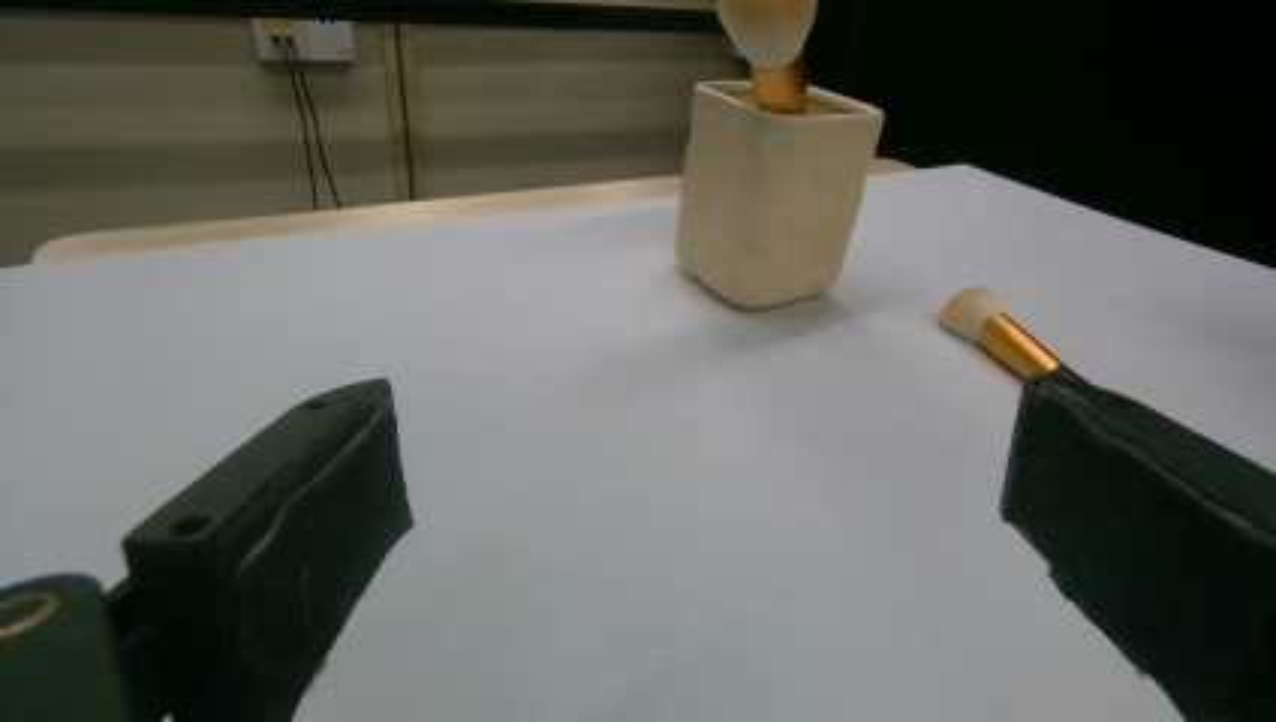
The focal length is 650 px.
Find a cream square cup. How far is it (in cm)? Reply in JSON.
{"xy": [777, 166], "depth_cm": 31.9}
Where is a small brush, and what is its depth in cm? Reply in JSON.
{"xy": [771, 34], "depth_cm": 27.4}
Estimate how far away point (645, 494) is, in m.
0.240
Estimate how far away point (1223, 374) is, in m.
0.360
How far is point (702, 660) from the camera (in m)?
0.186
